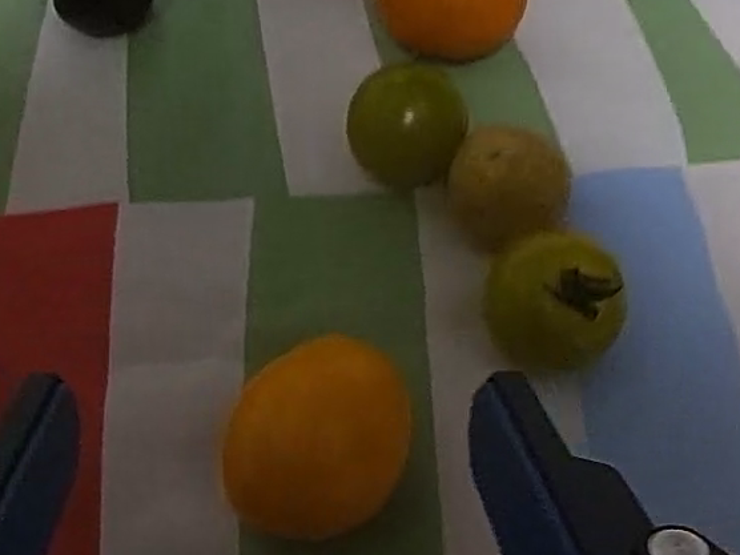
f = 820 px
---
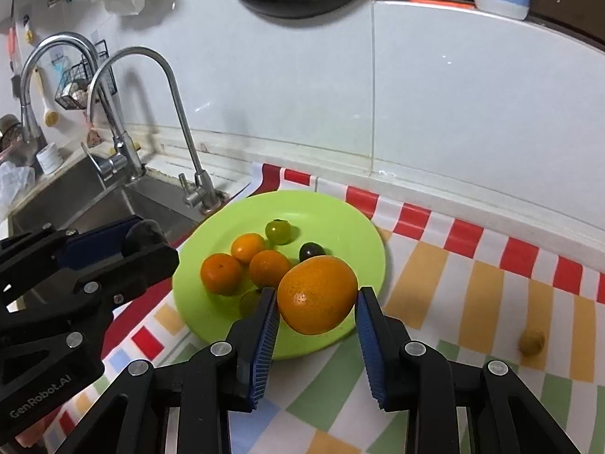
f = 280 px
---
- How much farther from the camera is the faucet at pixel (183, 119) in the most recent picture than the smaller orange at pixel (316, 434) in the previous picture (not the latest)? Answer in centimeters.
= 19.1
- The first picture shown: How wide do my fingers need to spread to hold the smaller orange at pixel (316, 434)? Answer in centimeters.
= 3.2
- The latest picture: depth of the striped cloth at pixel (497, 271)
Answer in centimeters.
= 25.9
